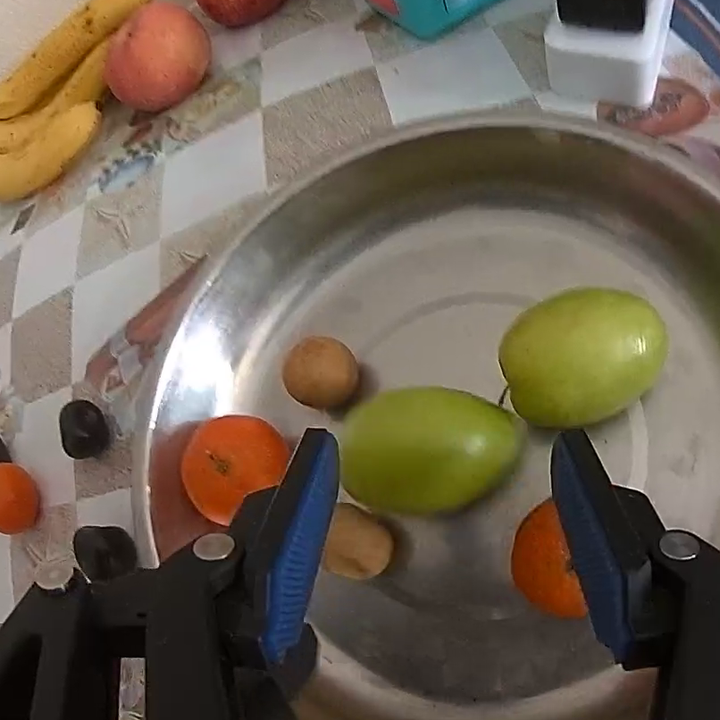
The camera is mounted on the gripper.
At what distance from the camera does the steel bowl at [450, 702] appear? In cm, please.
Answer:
14.1 centimeters
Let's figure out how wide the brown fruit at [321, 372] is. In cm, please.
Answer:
2.7 centimeters
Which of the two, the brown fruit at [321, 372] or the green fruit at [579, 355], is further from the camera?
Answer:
The brown fruit
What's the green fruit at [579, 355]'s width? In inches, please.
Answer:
1.9 inches
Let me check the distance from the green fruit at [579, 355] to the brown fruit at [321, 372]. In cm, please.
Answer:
8.7 centimeters
